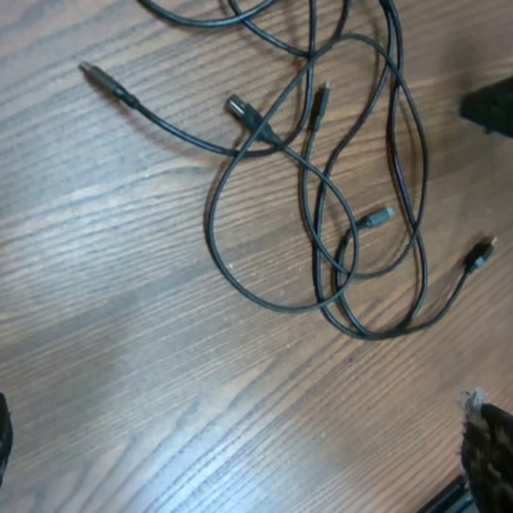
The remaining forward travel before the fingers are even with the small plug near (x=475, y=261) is 32.1 cm.
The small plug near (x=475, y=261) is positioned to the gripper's right.
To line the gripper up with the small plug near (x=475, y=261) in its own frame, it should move 21.9 cm right and 12.4 cm down.
